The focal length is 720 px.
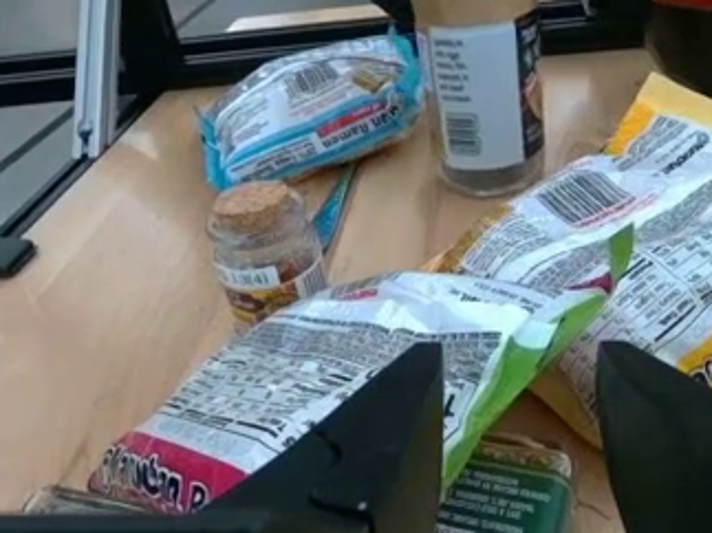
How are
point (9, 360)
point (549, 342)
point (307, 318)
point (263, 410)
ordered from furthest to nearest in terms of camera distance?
point (9, 360), point (307, 318), point (263, 410), point (549, 342)

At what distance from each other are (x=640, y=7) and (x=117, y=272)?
0.383 meters

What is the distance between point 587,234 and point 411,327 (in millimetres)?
92

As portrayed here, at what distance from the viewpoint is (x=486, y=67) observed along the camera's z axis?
31.6cm

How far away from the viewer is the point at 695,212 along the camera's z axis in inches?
9.08

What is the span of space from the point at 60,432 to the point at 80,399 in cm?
1.7

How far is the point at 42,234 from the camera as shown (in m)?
0.413

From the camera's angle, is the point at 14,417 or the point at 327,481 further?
the point at 14,417

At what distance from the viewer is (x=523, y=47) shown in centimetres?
31.8

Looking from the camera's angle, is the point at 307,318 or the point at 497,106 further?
the point at 497,106

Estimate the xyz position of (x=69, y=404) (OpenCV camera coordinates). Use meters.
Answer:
(-0.108, 0.053, 0.290)

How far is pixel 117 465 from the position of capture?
0.666 feet

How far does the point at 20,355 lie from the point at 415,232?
179 millimetres

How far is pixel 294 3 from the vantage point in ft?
11.440

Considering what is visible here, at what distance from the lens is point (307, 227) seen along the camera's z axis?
0.288 m

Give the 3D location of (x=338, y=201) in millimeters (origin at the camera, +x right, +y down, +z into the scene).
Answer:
(-8, -34, 378)

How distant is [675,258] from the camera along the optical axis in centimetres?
21.3

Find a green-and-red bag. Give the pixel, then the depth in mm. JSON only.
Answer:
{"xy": [336, 364], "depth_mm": 184}
